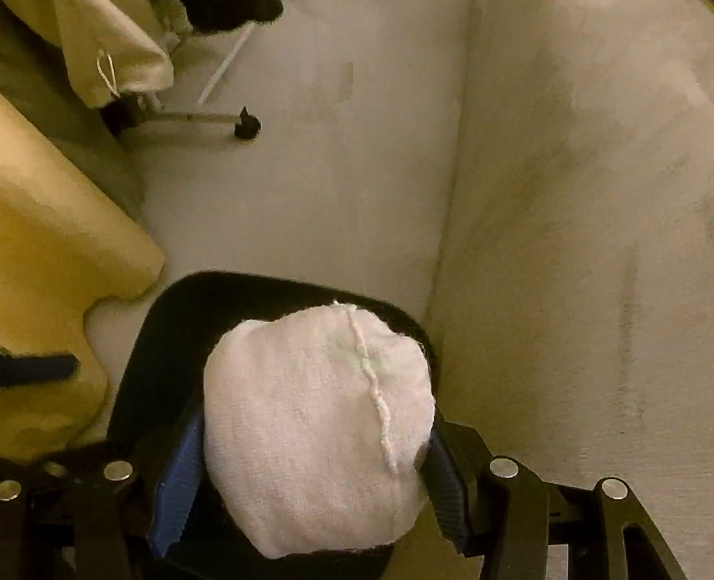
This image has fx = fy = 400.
If I'm looking through this camera, how far away is the point at [492, 25]? Spell it out.
forty-two centimetres

If I'm looking through this camera, how far away is the point at [556, 193]? Spell it out.
sixteen centimetres

If I'm looking through this camera, how far away is the point at [273, 97]? Spell it out.
seventy-one centimetres

If I'm looking through this camera, how far away is the point at [161, 348]? Spell it out.
twenty-six centimetres

If I'm looking through this camera, how far away is the point at [622, 369]? Spell it out.
eleven centimetres

